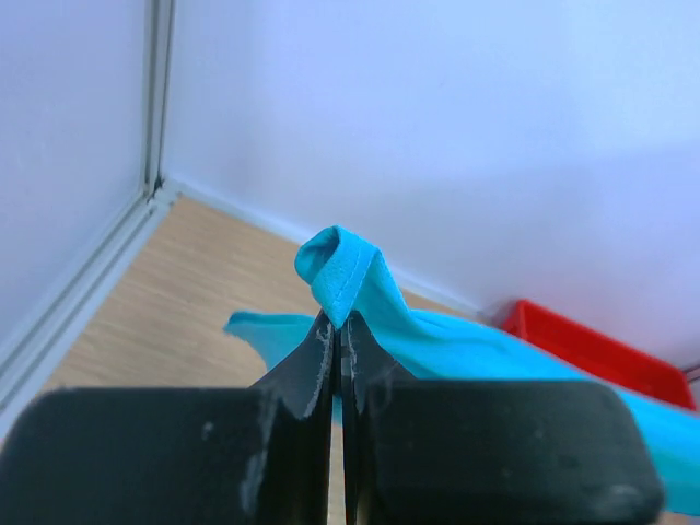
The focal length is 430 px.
Query: What's the range from the camera to the cloth near (x=341, y=273)?
A: 0.016 metres B: 0.033 metres C: 0.067 metres D: 0.140 metres
Result: D
Query: quick q: the point at (x=156, y=316) under 0.46 metres from the cam?
A: Yes B: No
Result: B
Query: i need the depth for the point at (x=186, y=56)
A: 0.351 metres B: 0.633 metres C: 0.195 metres
Result: B
Query: camera-to-point at (x=148, y=183) minus camera-to-point at (x=114, y=126)?
A: 0.081 metres B: 0.185 metres C: 0.122 metres D: 0.054 metres
Result: B
Query: What depth would a depth sensor at the camera report for the point at (x=314, y=123)?
A: 0.354 metres B: 0.674 metres
Result: B
Query: Find out if the point at (x=415, y=128) is farther than 1 metre from the camera
A: Yes B: No
Result: B
Query: How far away does the point at (x=641, y=62) sit from the point where this was shot?
A: 0.530 metres B: 2.024 metres C: 0.828 metres D: 1.295 metres
Result: A
Query: Taking depth into account, what's the distance between the point at (x=415, y=128) and the cloth near (x=341, y=273)?
A: 0.263 metres B: 0.820 metres C: 0.384 metres D: 0.561 metres
Result: D
